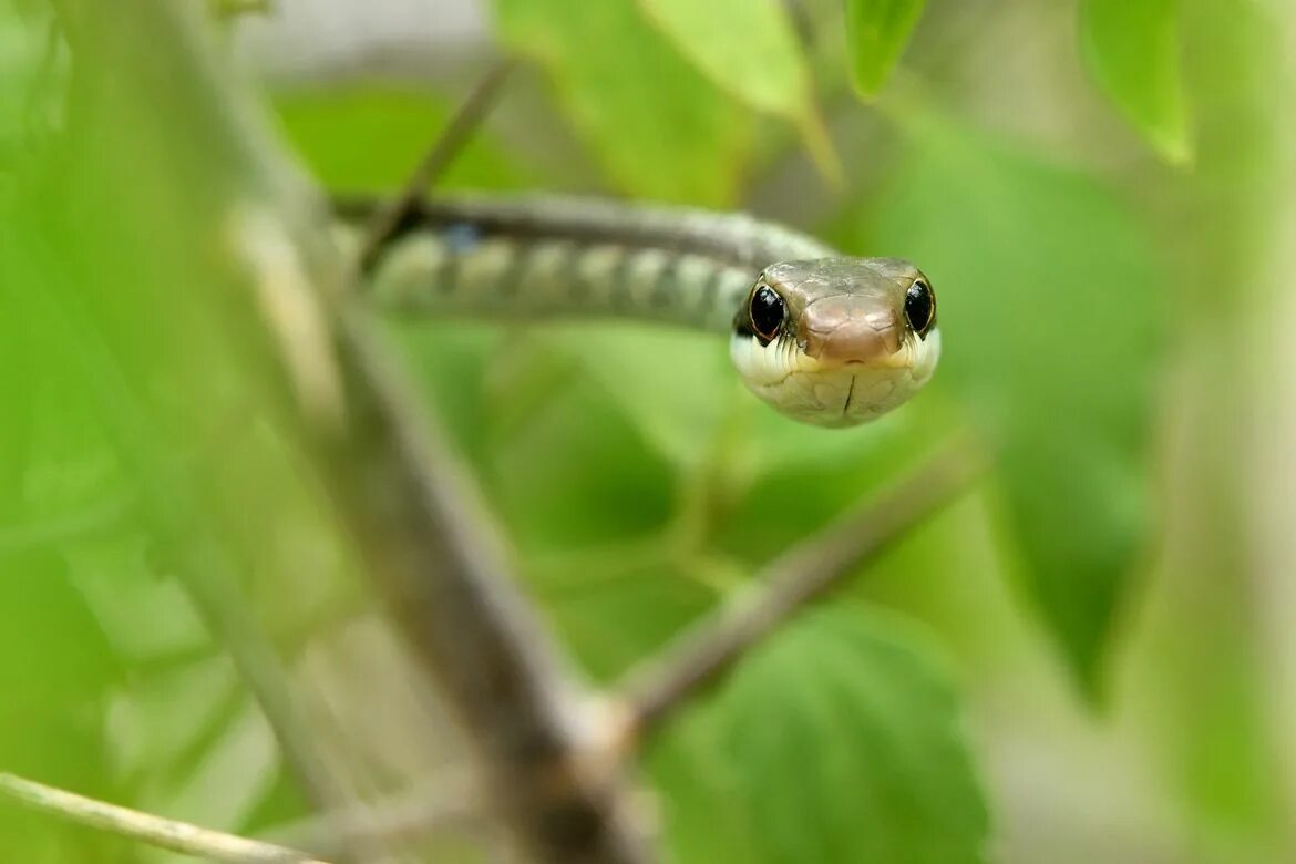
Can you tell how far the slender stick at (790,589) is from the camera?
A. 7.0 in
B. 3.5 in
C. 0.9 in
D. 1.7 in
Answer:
A.
